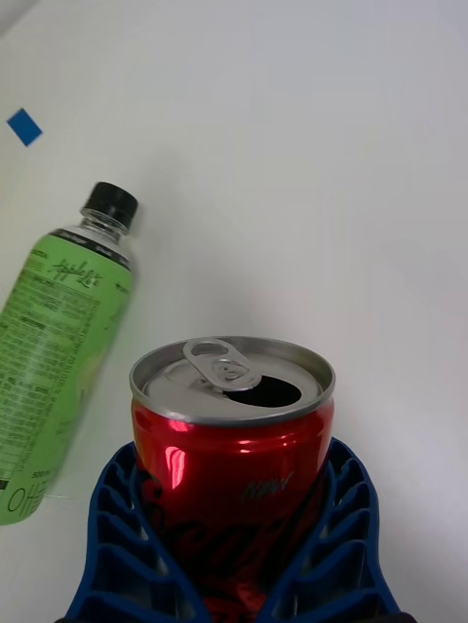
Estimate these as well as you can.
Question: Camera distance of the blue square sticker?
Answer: 32.2 cm

